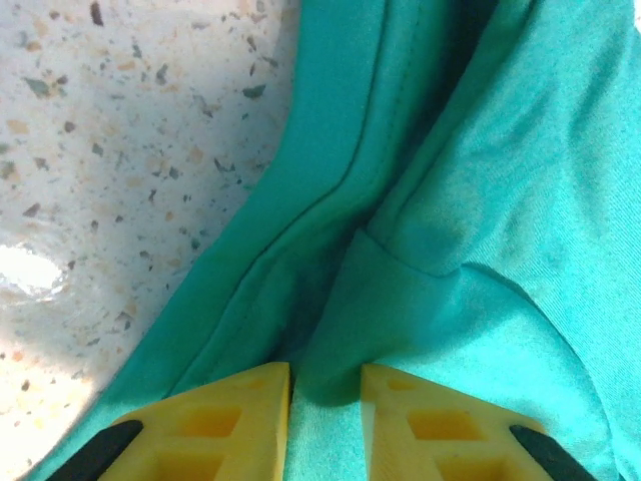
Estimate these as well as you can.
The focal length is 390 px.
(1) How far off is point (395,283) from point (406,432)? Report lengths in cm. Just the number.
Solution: 3.3
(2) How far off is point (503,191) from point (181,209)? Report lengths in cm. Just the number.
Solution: 7.0
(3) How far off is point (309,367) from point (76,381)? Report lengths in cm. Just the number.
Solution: 5.2
